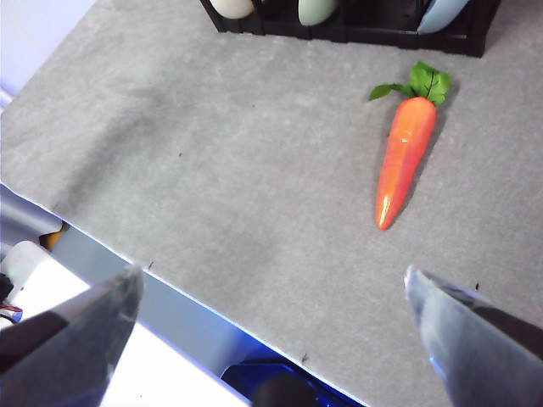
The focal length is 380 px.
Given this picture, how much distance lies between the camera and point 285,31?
0.548 metres

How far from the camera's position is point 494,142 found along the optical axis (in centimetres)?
37.5

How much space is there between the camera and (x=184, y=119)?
0.552 metres

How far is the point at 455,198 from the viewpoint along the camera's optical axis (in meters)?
0.365

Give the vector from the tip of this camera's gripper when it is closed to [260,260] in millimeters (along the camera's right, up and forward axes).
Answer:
(-19, -37, 274)

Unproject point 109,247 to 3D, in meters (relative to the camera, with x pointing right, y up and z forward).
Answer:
(-0.217, -0.058, 0.493)

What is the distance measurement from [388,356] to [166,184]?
339 mm

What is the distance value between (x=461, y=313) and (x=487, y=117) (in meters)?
0.350

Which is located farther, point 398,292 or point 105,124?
point 105,124

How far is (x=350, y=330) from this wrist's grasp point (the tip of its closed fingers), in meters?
0.239

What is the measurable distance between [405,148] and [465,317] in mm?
298

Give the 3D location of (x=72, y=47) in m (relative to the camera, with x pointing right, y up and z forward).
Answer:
(-0.411, 0.309, 0.767)

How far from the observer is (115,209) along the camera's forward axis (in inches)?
20.41

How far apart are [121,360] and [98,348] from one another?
361 mm

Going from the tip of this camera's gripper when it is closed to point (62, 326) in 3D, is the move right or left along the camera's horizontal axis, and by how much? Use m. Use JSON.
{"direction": "left", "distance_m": 0.049}

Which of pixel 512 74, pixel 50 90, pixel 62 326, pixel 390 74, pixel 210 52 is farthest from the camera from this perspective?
pixel 50 90

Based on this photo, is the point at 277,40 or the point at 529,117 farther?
the point at 277,40

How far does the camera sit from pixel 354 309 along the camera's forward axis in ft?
1.158

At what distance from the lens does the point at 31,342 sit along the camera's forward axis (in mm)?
80

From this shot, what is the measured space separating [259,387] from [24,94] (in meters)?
0.807

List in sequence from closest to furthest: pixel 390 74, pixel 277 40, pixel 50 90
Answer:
pixel 390 74 → pixel 277 40 → pixel 50 90

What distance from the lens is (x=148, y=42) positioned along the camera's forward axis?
0.677 m

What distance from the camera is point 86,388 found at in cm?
9.7

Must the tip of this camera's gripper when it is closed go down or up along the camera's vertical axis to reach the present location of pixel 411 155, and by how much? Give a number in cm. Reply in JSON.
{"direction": "up", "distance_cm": 7.2}

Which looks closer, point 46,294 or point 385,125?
point 385,125

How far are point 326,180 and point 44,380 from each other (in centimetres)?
36.2

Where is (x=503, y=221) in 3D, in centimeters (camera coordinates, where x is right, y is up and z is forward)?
(19.9, -1.7, 34.0)
